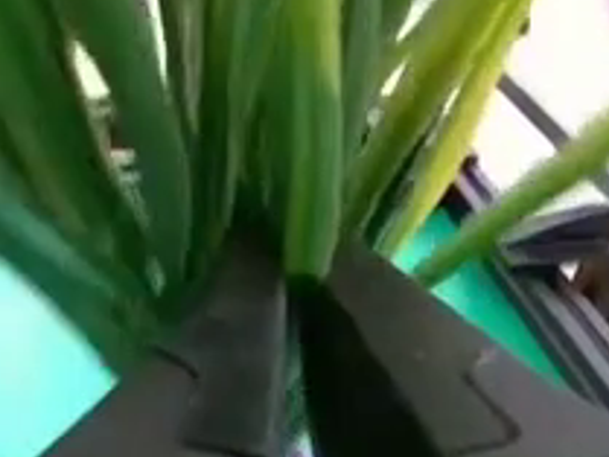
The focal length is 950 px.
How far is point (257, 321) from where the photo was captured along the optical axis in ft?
0.264

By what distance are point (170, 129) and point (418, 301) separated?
0.036 m

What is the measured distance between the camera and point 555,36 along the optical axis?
2.776 metres

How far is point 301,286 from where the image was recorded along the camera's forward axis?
9.3cm

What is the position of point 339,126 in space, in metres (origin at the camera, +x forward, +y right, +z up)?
(0.105, 0.004, 0.011)

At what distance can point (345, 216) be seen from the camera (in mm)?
111

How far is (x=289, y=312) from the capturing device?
0.094 m

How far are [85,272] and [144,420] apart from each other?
0.157ft

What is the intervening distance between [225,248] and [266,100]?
0.058ft

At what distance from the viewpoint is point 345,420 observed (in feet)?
0.273

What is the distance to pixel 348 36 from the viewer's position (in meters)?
0.105

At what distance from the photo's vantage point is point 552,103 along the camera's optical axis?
242.0 cm

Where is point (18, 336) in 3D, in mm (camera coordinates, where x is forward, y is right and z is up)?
(330, -101, -38)

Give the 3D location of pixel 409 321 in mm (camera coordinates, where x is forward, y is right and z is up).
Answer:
(81, 8, -7)

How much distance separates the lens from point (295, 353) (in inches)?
3.81
